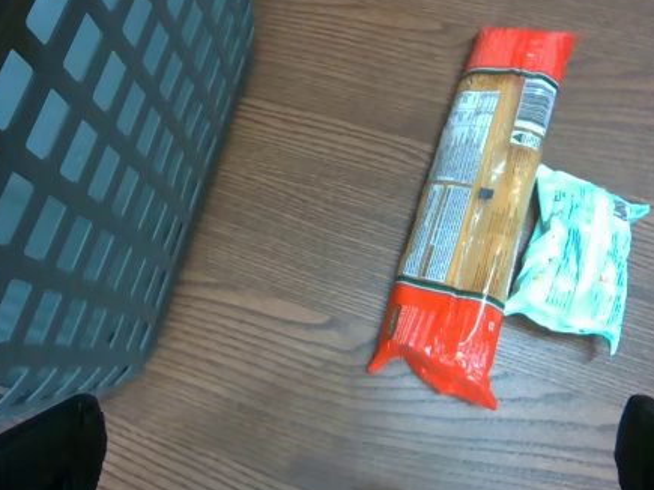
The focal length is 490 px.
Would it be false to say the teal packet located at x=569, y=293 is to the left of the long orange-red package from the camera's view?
yes
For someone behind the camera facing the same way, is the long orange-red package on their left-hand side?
no
